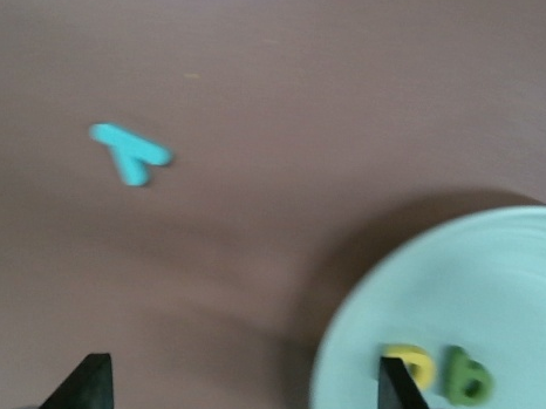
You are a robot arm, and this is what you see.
Looking down the gripper's axis, the fingertips are behind the mint-green plate seen at (540,288) by 7 centimetres.
In the left-right direction, the mint-green plate seen at (540,288) is displaced from the claw by 15 centimetres to the right.
